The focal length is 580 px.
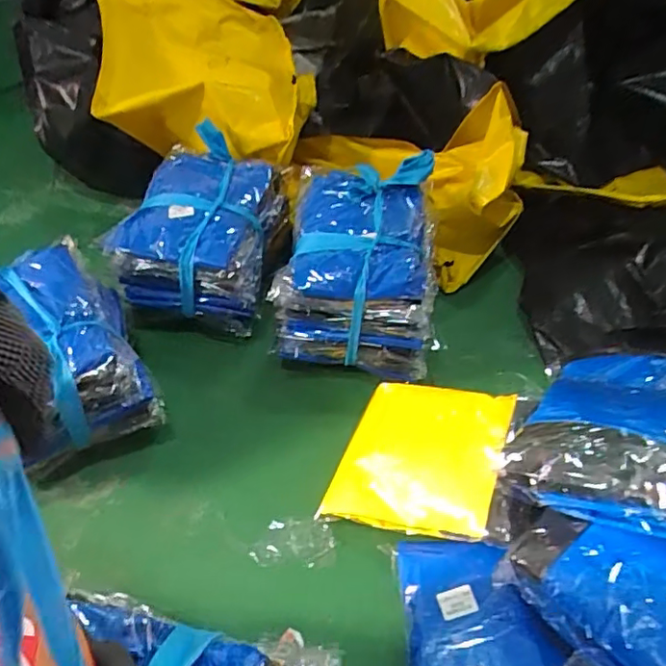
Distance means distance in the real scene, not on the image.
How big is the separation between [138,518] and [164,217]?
1.476ft

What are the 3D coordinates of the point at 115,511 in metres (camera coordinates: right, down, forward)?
(-0.302, 0.247, 0.804)

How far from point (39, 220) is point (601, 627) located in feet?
3.845

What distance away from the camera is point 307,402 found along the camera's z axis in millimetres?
950

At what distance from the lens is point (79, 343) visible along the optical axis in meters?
0.755

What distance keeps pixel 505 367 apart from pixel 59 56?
0.967 m

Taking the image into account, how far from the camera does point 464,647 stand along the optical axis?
0.621 metres

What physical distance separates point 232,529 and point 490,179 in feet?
2.389

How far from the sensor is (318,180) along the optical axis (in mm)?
1018

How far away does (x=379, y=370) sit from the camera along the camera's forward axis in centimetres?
91.8

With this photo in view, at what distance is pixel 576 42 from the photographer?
1.237 metres

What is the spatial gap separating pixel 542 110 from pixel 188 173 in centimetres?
66.8

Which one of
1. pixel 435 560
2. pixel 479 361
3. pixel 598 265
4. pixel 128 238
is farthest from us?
pixel 598 265

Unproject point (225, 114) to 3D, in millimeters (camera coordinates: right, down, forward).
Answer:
(-197, -402, 1067)

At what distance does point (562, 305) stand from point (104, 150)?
0.900 meters

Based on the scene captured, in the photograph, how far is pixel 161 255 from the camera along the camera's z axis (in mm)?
888

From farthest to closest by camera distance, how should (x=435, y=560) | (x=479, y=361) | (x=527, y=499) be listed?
(x=479, y=361) → (x=435, y=560) → (x=527, y=499)

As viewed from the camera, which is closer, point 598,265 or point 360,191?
point 360,191

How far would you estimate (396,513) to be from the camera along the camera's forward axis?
74.0cm

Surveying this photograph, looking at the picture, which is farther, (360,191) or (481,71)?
(481,71)

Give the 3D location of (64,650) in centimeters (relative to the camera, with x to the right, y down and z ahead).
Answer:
(-15.3, 18.1, 33.2)

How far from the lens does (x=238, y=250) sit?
90.8 centimetres

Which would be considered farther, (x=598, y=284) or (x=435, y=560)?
(x=598, y=284)
